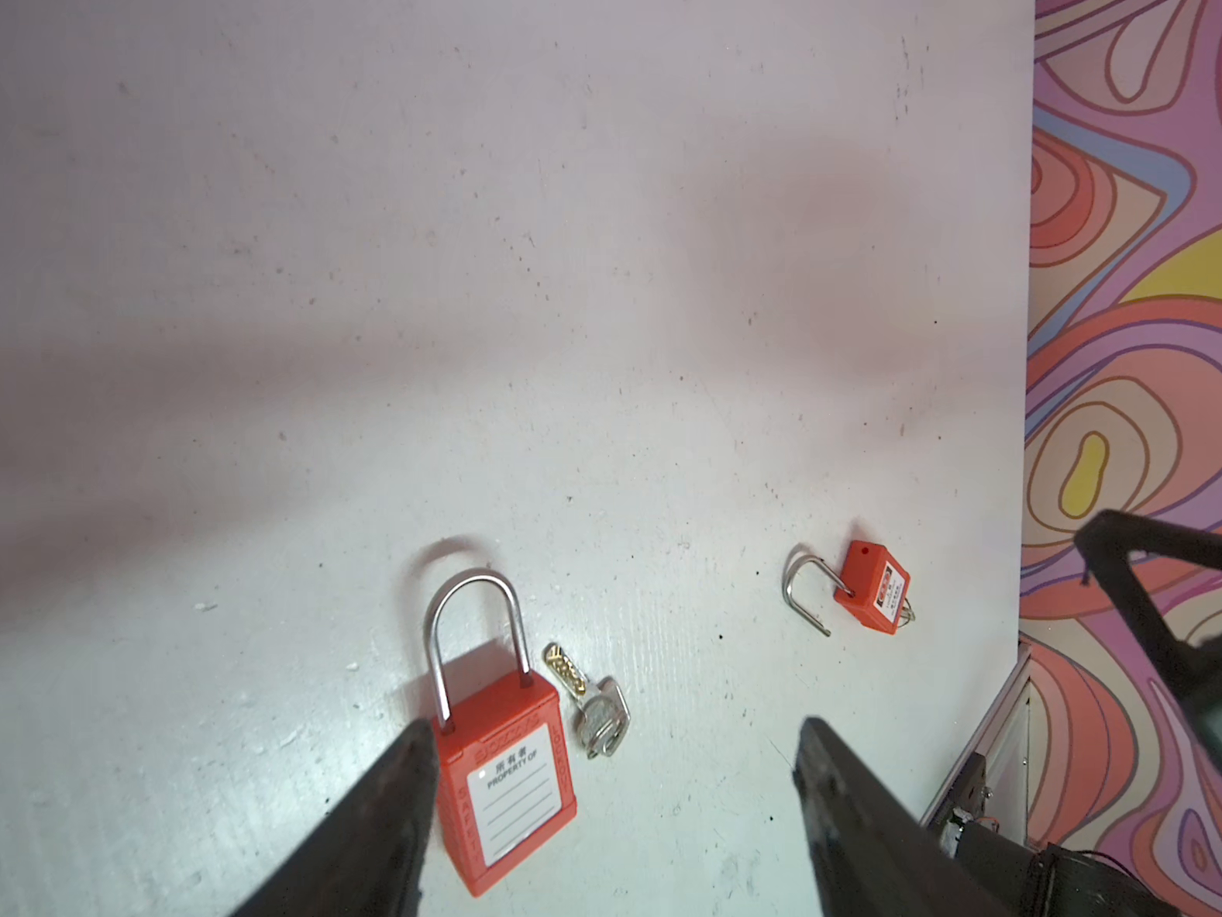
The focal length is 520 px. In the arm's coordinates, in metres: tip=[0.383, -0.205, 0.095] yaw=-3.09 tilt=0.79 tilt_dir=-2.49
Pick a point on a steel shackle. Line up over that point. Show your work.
Steel shackle: pixel (469, 576)
Spot straight below the gripper: (439, 626)
Gap right in the image: about 0.007 m
Gap up in the image: about 0.015 m
Image right, in the arm's axes = (cos(yaw), sin(yaw)) = (cos(-3.09), sin(-3.09)) = (-0.999, -0.052)
Image up, in the arm's axes = (-sin(yaw), cos(yaw)) = (0.052, -0.999)
Move = gap right * image right + gap up * image up = 0.007 * (-0.999, -0.052) + 0.015 * (0.052, -0.999) = (-0.006, -0.015) m
Goal = tip + move = (0.383, -0.205) + (-0.006, -0.015) = (0.377, -0.220) m
Distance to move = sqrt((-0.006)^2 + (-0.015)^2) = 0.016 m
Lined up before the move (within 0.02 m)? 0.016 < 0.02, so yes
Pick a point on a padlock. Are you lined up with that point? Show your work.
Padlock: pixel (505, 796)
Spot straight below the gripper: (439, 626)
Gap right in the image: about 0.013 m
Gap up in the image: about -0.046 m
Image right, in the arm's axes = (cos(yaw), sin(yaw)) = (cos(-3.09), sin(-3.09)) = (-0.999, -0.052)
Image up, in the arm's axes = (-sin(yaw), cos(yaw)) = (0.052, -0.999)
Move = gap right * image right + gap up * image up = 0.013 * (-0.999, -0.052) + (-0.046) * (0.052, -0.999) = (-0.015, 0.045) m
Goal = tip + move = (0.383, -0.205) + (-0.015, 0.045) = (0.368, -0.160) m
Distance to move = sqrt((-0.015)^2 + 0.045^2) = 0.047 m
Lined up (within 0.02 m)? 0.047 >= 0.02, so no
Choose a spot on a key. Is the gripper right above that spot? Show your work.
Key: pixel (604, 718)
Spot straight below the gripper: (439, 626)
Gap right in the image: about 0.064 m
Gap up in the image: about -0.048 m
Image right, in the arm's axes = (cos(yaw), sin(yaw)) = (cos(-3.09), sin(-3.09)) = (-0.999, -0.052)
Image up, in the arm's axes = (-sin(yaw), cos(yaw)) = (0.052, -0.999)
Move = gap right * image right + gap up * image up = 0.064 * (-0.999, -0.052) + (-0.048) * (0.052, -0.999) = (-0.066, 0.045) m
Goal = tip + move = (0.383, -0.205) + (-0.066, 0.045) = (0.317, -0.160) m
Distance to move = sqrt((-0.066)^2 + 0.045^2) = 0.080 m
Lined up (within 0.02 m)? 0.080 >= 0.02, so no
